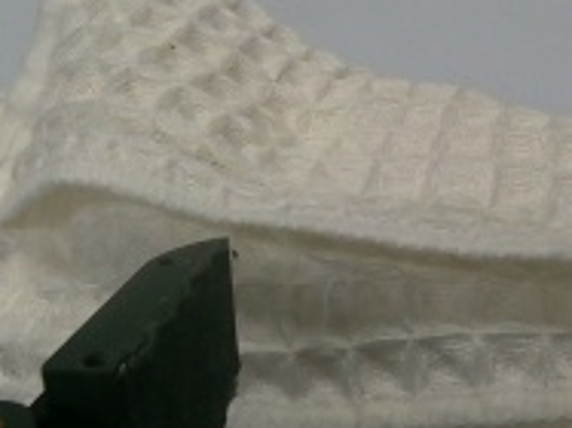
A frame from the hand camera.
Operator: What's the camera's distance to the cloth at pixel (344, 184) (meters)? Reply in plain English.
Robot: The distance from the camera to the cloth at pixel (344, 184) is 0.113 m.
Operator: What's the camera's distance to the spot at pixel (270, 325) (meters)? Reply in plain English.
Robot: The distance from the camera to the spot at pixel (270, 325) is 0.105 m.
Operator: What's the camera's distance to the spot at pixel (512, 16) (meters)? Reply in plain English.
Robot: The distance from the camera to the spot at pixel (512, 16) is 0.209 m.
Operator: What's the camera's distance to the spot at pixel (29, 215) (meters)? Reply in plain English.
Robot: The distance from the camera to the spot at pixel (29, 215) is 0.143 m.
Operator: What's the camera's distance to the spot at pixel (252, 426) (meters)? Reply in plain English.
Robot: The distance from the camera to the spot at pixel (252, 426) is 0.114 m.
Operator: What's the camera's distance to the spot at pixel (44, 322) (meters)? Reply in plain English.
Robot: The distance from the camera to the spot at pixel (44, 322) is 0.133 m.
